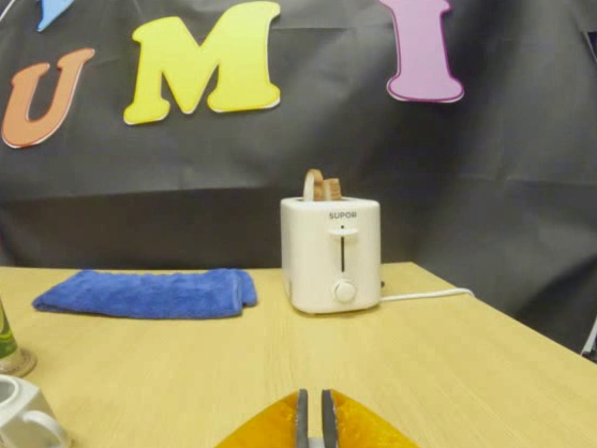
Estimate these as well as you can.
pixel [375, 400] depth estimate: 256 mm
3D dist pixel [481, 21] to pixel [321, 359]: 827 mm
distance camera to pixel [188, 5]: 688 mm
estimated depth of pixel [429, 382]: 277 mm
